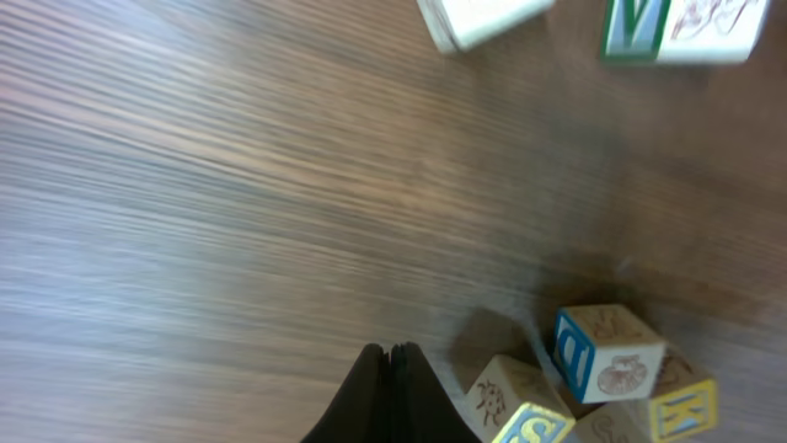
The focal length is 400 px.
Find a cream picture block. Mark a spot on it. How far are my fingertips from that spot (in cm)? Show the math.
Where the fingertips would meet: at (390, 364), depth ≈ 9.5 cm
Cream picture block: at (608, 356), depth ≈ 15.7 cm
Ahead = object depth - fingertip depth = 15.7 - 9.5 = 6.2 cm
Right of the fingertips ≈ 8.5 cm
Down from the fingertips ≈ 1.9 cm
Straight-line distance = √(ahead² + right² + down²) = √(6.2² + 8.5² + 1.9²) = 10.7 cm
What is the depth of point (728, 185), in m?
0.170
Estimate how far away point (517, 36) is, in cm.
14.0
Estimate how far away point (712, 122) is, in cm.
15.9
